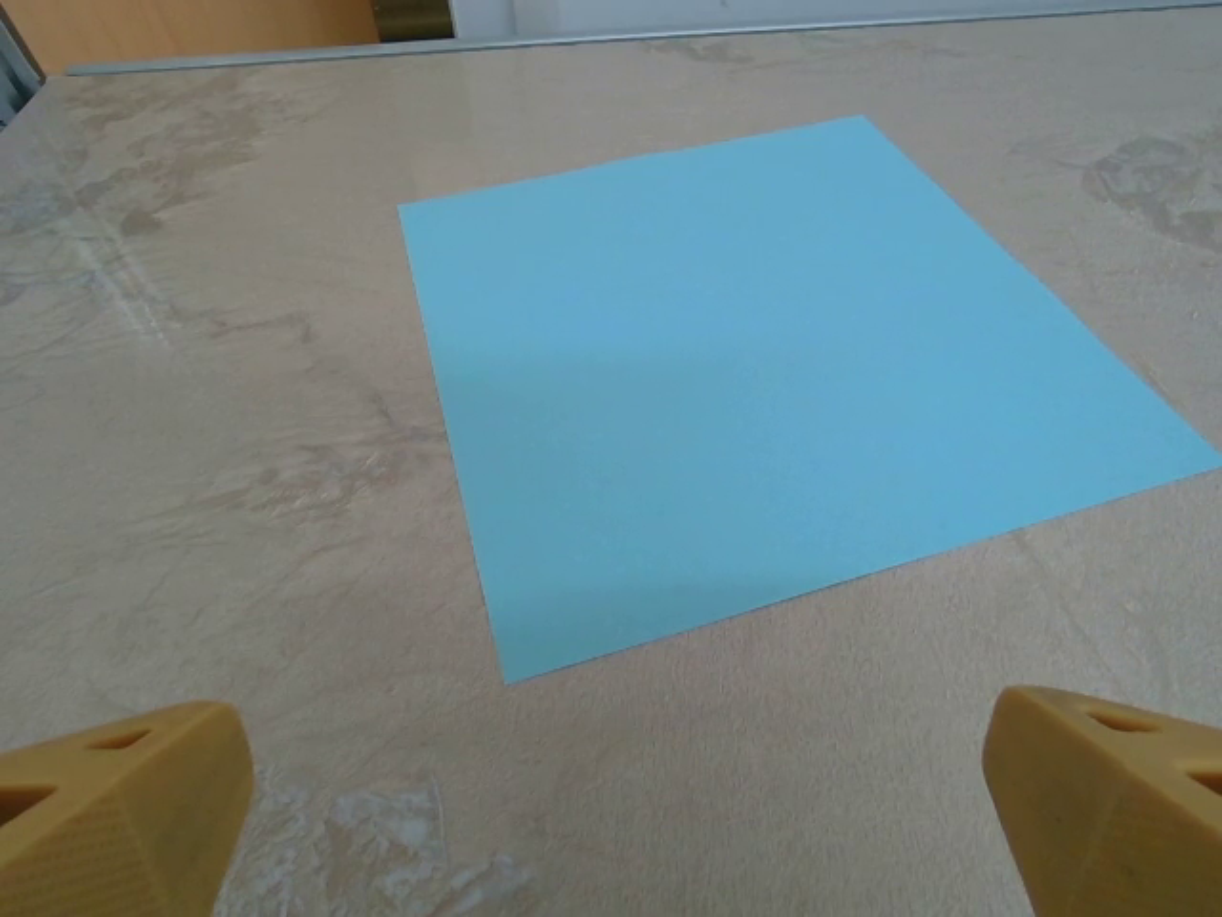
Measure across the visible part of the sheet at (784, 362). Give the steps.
Physical size: about 19.6 cm
Opposite edges: (451, 446), (1053, 295)
Apparent size = sqrt((1053 - 451)^2 + (446 - 295)^2) = 621 px
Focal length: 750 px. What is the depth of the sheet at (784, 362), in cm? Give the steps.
Depth = focal length * physical size / apparent size = 750 * 19.6 / 621 = 23.7 cm
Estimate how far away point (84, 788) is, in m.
0.070
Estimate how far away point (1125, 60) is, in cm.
33.2
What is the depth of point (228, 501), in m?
0.200
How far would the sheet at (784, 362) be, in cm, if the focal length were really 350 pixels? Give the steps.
Depth = focal length * physical size / apparent size = 350 * 19.6 / 621 = 11.0 cm
